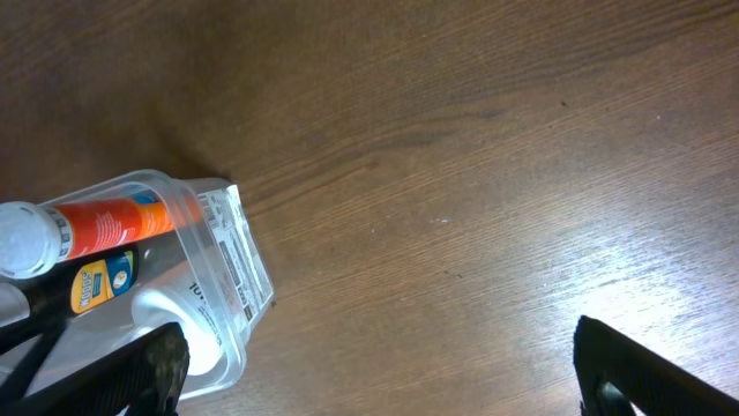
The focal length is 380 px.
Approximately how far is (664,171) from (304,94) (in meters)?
0.271

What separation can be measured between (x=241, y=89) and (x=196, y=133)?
0.050 metres

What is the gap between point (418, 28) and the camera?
26.9 cm

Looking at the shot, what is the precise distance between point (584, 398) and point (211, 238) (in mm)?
209

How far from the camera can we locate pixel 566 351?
89 millimetres

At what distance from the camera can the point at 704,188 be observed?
0.883ft

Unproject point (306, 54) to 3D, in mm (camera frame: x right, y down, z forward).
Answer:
(-44, -113, 278)

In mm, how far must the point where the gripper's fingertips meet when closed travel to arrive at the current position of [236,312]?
158

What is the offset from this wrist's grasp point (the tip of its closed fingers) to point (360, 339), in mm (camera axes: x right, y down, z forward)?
(-4, 75, 215)

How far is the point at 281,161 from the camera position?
0.292 m

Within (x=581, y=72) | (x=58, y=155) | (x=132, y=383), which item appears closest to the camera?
(x=132, y=383)

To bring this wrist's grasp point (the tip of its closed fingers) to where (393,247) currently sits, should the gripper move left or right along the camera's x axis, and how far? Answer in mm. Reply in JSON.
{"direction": "right", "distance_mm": 21}

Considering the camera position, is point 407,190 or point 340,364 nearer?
point 407,190

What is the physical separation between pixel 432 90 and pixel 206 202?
177 mm

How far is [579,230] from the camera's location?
0.281m

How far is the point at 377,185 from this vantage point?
0.947 ft

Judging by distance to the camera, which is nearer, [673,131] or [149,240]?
[673,131]

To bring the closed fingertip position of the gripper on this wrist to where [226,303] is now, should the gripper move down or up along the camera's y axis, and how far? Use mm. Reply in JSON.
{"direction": "down", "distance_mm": 22}

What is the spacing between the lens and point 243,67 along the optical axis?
0.283m

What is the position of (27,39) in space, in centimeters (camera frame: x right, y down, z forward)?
(-26.8, -13.2, 29.4)

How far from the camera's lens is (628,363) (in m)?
0.068

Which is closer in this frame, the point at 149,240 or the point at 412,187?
the point at 412,187

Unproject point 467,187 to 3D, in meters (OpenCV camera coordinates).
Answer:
(0.076, -0.014, 0.283)

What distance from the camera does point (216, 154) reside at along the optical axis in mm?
295

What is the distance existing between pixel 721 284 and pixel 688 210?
0.063 meters

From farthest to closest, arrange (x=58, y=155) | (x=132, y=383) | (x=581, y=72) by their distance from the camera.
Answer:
(x=58, y=155) → (x=581, y=72) → (x=132, y=383)

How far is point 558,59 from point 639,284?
0.180 m
